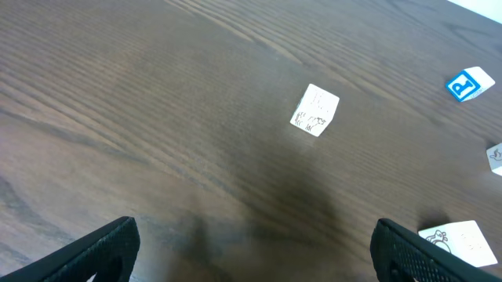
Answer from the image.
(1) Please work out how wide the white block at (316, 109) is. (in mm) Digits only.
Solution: 31
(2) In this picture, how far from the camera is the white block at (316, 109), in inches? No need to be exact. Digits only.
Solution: 9
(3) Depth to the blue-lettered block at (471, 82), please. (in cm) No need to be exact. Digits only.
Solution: 30
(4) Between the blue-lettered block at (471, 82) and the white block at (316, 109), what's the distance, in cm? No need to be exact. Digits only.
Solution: 23
